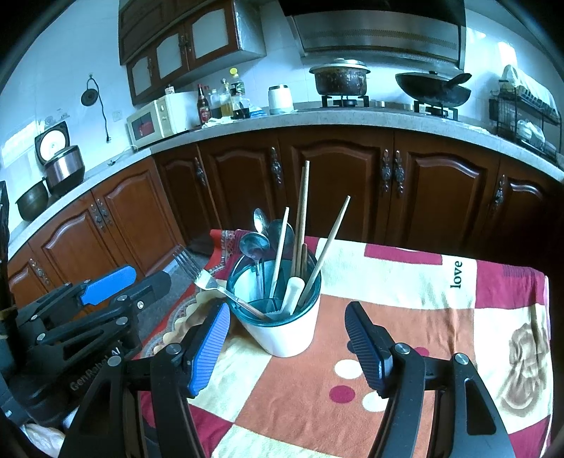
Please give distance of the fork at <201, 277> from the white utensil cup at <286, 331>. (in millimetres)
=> roughly 115 mm
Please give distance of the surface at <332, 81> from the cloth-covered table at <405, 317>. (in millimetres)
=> roughly 811 mm
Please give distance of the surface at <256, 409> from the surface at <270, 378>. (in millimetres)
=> roughly 53 mm
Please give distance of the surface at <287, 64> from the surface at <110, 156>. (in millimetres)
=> roughly 1346 mm
